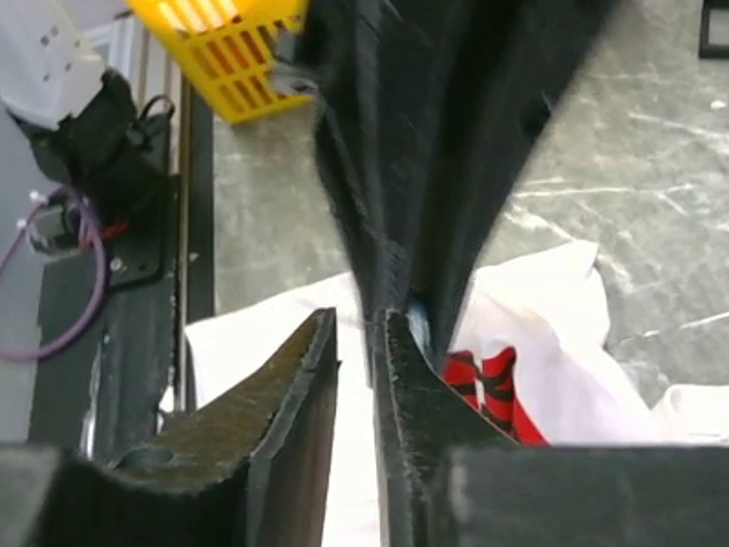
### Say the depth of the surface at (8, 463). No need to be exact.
That's 3 cm.

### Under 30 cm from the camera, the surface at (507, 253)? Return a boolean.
false

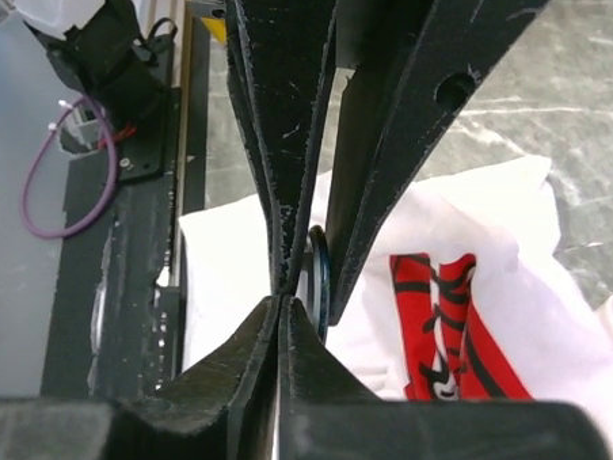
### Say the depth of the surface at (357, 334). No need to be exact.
That's 40 cm.

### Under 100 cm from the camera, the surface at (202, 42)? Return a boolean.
true

